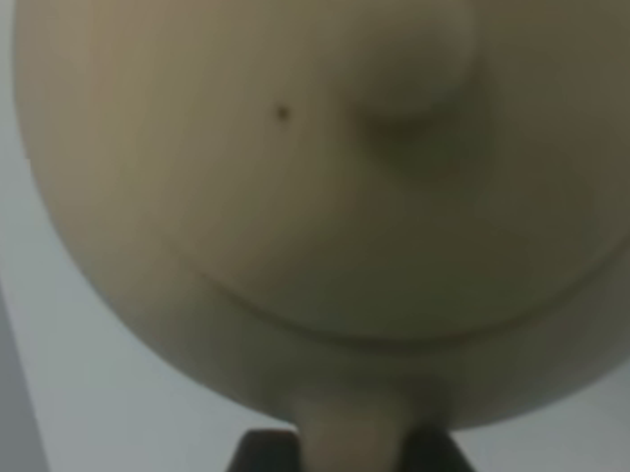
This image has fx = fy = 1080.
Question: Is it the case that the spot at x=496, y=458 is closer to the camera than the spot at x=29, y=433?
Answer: Yes.

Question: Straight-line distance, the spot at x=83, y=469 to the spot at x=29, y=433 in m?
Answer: 0.023 m.

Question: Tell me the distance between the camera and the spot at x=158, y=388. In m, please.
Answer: 0.302 m.

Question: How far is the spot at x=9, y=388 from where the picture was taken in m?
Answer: 0.337 m.

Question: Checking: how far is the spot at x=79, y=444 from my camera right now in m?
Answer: 0.331 m.

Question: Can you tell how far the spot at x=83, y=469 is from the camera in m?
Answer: 0.334 m.

